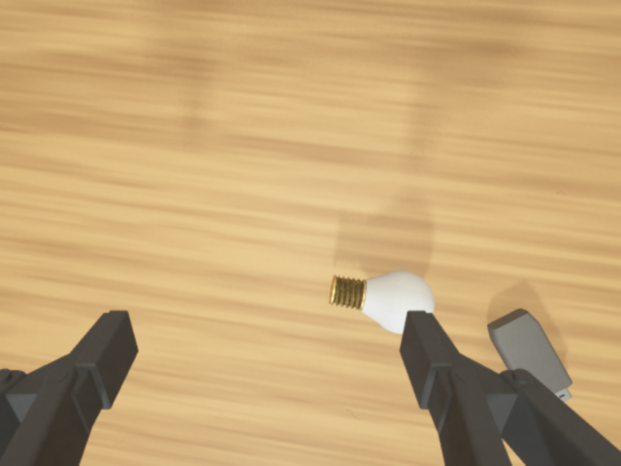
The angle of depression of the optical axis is 87°.
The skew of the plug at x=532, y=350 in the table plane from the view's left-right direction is 60°.
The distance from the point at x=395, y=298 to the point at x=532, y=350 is 0.070 m.
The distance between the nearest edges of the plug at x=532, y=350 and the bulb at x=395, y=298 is 0.031 m.
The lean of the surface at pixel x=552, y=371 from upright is 90°.
